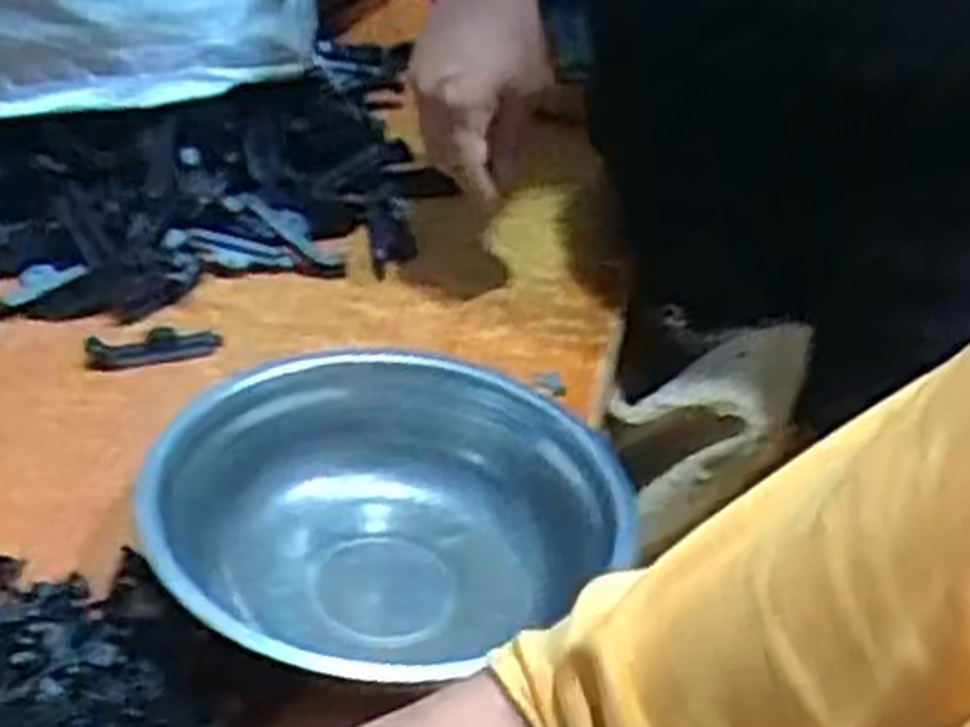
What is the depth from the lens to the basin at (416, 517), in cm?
53.8
